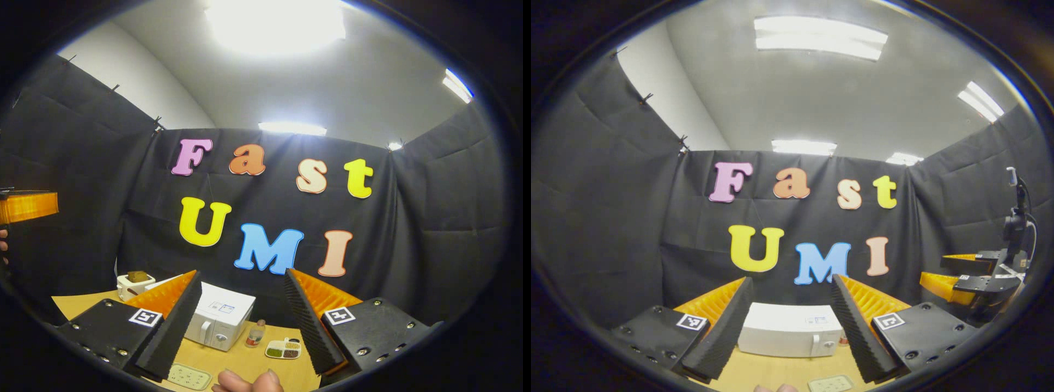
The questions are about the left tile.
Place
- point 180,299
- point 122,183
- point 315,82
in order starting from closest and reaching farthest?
point 180,299 → point 122,183 → point 315,82

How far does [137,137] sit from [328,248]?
1.555 meters

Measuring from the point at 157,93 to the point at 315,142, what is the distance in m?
2.218

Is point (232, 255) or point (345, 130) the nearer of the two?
point (232, 255)

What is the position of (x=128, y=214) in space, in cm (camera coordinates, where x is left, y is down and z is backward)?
(93.6, 14.7, -96.1)

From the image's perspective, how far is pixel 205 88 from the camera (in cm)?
219.7

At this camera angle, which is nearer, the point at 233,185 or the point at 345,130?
the point at 233,185

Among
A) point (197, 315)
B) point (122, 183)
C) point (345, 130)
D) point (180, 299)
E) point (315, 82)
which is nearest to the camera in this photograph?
point (180, 299)

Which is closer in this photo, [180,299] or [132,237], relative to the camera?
[180,299]

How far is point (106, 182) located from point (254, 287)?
1234mm

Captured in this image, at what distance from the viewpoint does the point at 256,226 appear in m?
0.967

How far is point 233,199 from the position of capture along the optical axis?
102.6cm

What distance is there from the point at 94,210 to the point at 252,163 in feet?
3.830

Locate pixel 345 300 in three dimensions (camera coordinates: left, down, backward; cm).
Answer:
(-5.8, 7.6, -8.4)

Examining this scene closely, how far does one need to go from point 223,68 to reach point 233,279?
2754mm

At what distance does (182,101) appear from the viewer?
85.25 inches

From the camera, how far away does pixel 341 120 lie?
2.477 m

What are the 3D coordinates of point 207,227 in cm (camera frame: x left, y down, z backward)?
(31.9, 21.5, -98.1)

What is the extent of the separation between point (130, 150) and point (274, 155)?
1044mm

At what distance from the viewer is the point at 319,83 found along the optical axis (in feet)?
6.064

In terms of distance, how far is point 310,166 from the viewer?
106.1 cm

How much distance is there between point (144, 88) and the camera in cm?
145.7

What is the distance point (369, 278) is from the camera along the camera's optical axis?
0.746 meters
